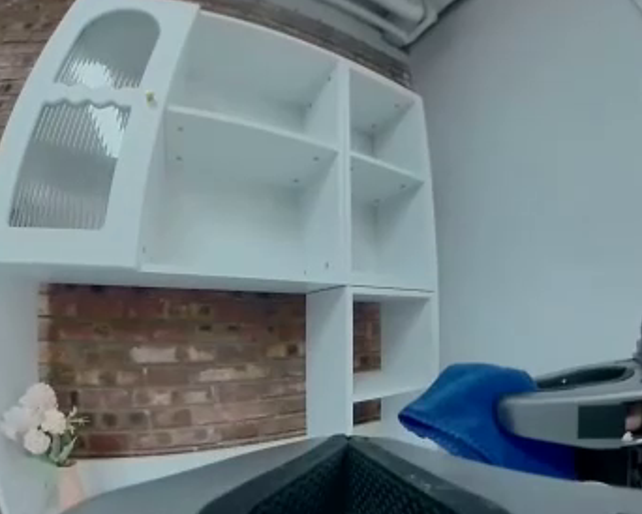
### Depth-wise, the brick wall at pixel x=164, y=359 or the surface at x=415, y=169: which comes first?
The brick wall at pixel x=164, y=359.

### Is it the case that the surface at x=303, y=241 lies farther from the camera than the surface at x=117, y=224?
Yep.

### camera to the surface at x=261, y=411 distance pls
742 mm.

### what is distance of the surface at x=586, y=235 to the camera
632 mm.

